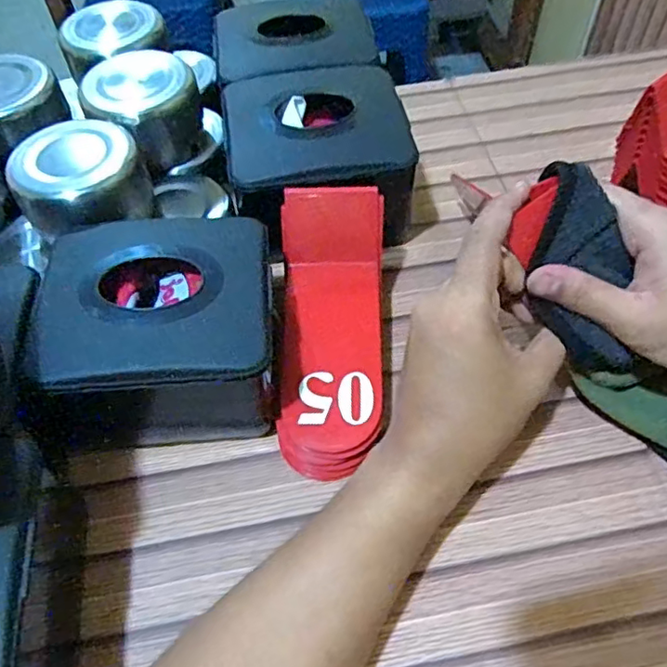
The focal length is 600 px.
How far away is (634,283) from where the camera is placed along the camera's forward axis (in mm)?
314

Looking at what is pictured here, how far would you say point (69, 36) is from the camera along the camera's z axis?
460 mm

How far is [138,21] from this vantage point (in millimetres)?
479

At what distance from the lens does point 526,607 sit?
0.313 m

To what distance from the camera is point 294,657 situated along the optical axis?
0.248m

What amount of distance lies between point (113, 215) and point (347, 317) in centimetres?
16.9

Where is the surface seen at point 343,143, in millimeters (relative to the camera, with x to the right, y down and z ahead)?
(7, -131, 412)

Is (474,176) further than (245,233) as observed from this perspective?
Yes

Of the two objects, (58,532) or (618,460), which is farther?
(618,460)

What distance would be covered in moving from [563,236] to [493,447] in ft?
0.381

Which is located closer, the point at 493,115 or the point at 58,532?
the point at 58,532

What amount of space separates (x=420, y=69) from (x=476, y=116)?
0.812m

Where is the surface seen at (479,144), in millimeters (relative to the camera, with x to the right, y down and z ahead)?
(128, -165, 521)

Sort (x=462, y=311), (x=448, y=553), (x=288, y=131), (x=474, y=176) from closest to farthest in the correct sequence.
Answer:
1. (x=462, y=311)
2. (x=448, y=553)
3. (x=288, y=131)
4. (x=474, y=176)

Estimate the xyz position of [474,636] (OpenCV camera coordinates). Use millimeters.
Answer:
(72, 155, 305)

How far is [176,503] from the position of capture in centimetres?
35.2

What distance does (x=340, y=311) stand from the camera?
0.384 meters

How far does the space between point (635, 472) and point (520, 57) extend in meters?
1.552

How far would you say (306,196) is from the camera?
38.5 cm

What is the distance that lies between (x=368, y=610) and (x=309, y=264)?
218 millimetres

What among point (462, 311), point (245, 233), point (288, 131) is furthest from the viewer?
point (288, 131)

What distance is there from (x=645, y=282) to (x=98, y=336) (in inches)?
11.35

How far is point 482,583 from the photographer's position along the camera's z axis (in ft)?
1.051
